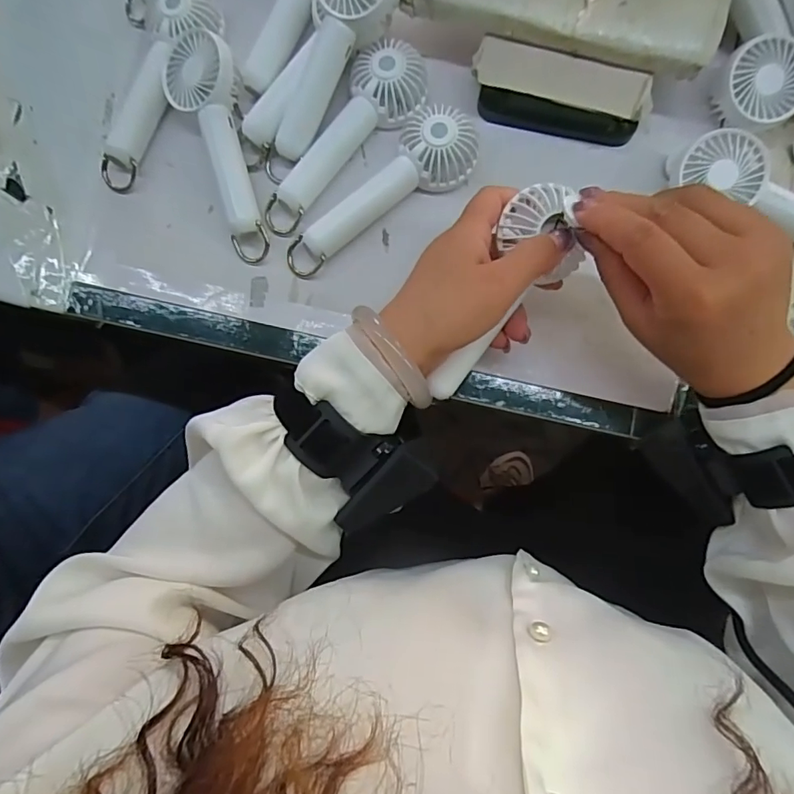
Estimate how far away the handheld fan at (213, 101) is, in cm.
36.5
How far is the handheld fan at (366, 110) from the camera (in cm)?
36.8
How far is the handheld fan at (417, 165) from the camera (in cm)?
36.1
